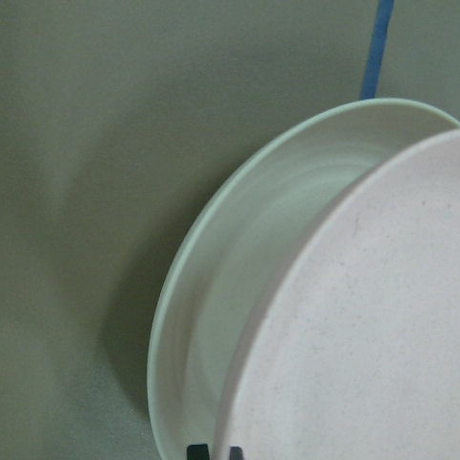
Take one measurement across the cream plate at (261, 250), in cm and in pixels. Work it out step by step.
Physical span ≈ 16.5 cm
Opposite edges: (148, 406), (385, 99)
Span in the image = sqrt((385 - 148)^2 + (406 - 99)^2) = 388 px
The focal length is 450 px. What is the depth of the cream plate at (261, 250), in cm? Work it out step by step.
Distance = focal length * physical span / span in the image = 450 * 16.5 / 388 = 19.1 cm
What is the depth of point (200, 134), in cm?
19.3
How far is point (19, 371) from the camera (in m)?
0.186
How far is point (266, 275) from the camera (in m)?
0.210
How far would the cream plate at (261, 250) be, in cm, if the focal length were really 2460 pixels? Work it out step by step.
Distance = focal length * physical span / span in the image = 2460 * 16.5 / 388 = 104.6 cm
